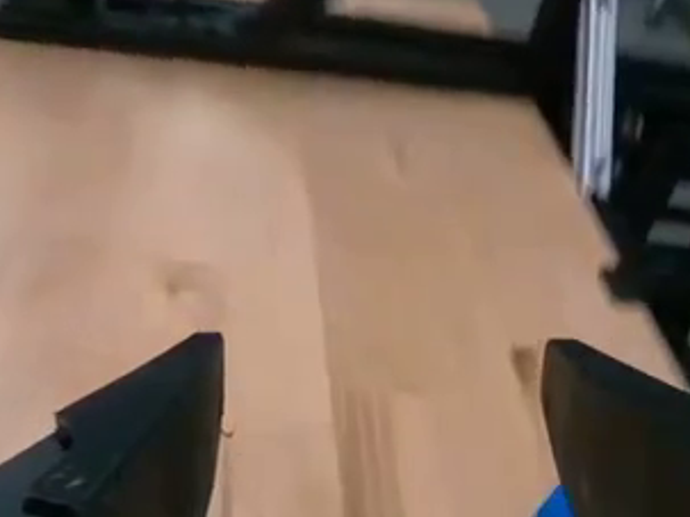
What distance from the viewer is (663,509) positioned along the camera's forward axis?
0.08 meters

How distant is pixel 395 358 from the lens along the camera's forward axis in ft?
1.16

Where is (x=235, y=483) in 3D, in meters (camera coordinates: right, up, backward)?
(-0.043, -0.089, -0.291)

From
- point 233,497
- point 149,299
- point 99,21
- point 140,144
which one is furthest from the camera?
point 99,21

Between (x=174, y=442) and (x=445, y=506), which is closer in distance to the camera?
(x=174, y=442)

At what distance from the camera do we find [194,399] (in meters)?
0.08

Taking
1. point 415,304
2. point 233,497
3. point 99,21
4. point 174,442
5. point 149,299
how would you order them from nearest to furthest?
1. point 174,442
2. point 233,497
3. point 149,299
4. point 415,304
5. point 99,21

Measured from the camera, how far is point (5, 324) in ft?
1.06

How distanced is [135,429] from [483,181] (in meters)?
0.43

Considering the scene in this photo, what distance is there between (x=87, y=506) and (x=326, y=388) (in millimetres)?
277

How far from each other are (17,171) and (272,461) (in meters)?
0.22

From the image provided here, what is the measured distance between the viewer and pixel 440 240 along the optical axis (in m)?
0.43

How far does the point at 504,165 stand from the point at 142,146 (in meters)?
0.24

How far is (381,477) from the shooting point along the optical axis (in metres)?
0.31

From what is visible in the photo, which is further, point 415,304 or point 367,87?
point 367,87

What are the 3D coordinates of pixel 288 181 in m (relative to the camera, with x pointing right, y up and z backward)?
(-0.034, 0.046, -0.438)

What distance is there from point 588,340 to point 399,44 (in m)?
0.29

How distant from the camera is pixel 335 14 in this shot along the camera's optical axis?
0.58m

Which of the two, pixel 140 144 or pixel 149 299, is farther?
pixel 140 144

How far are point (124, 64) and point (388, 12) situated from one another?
9.52 inches

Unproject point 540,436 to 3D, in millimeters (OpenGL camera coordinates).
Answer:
(89, -81, -339)

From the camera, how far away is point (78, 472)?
2.57 inches

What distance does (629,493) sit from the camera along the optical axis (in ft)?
0.28
